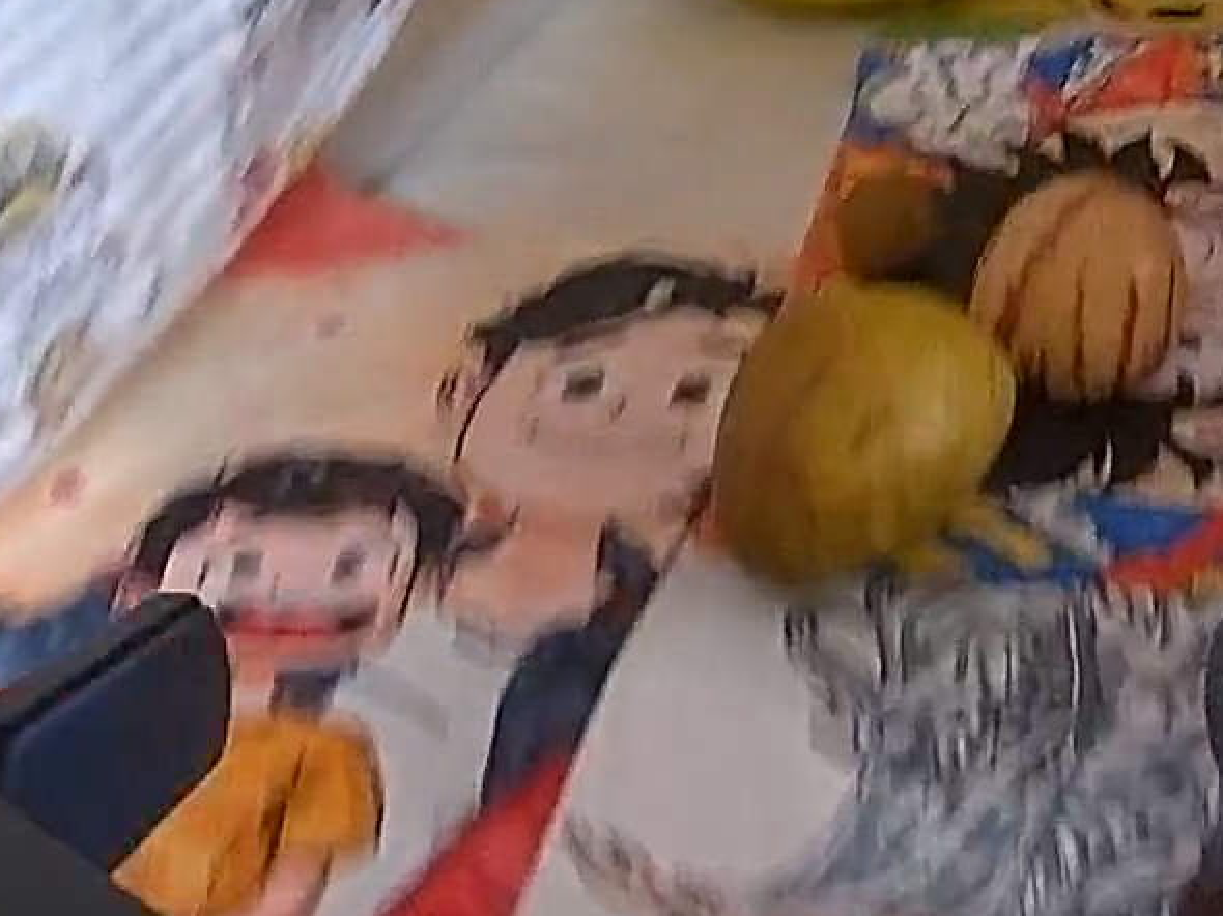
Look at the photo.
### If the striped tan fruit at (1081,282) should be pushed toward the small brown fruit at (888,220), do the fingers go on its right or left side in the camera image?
right

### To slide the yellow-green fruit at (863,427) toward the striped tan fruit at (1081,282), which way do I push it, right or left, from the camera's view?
right

